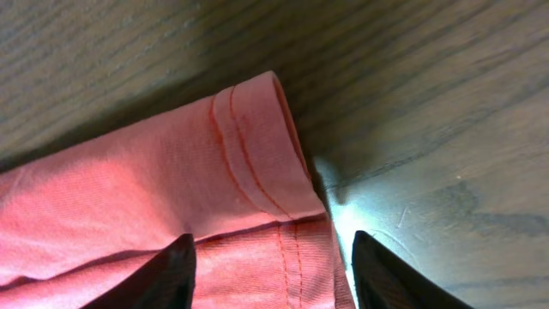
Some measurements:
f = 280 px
### Can you tell me how I should move the hand, sideways, vertically and forward or back, to get to the cloth @ (197, 172)?
Expressed in the hand's own frame, the displacement to the cloth @ (197, 172) is 2.3 centimetres to the left, 2.9 centimetres up and 0.5 centimetres forward.

